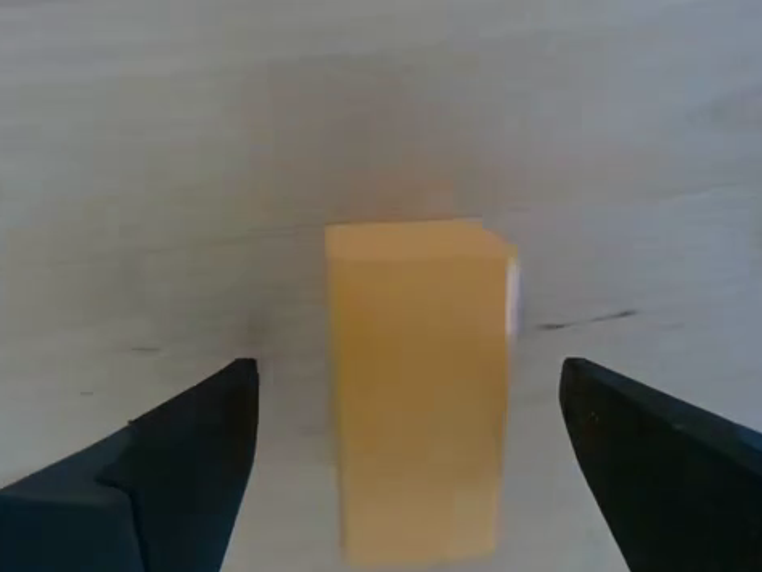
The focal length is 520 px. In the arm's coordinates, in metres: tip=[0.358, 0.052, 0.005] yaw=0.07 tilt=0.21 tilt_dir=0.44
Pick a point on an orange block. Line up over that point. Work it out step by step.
Orange block: pixel (418, 386)
Going straight down, the gripper lands at: (402, 385)
Offset right in the image: about -0.002 m
Offset up in the image: about 0.008 m
Image right, in the arm's axes = (cos(yaw), sin(yaw)) = (cos(0.07), sin(0.07)) = (0.998, 0.070)
Image up, in the arm's axes = (-sin(yaw), cos(yaw)) = (-0.070, 0.998)
Move = offset right * image right + offset up * image up = -0.002 * (0.998, 0.070) + 0.008 * (-0.070, 0.998) = (-0.003, 0.008) m
Target = tip + move = (0.358, 0.052) + (-0.003, 0.008) = (0.355, 0.060) m
Length of the move = sqrt((-0.003)^2 + 0.008^2) = 0.009 m
Lined up to begin with (within 0.02 m)? 0.009 < 0.02, so yes
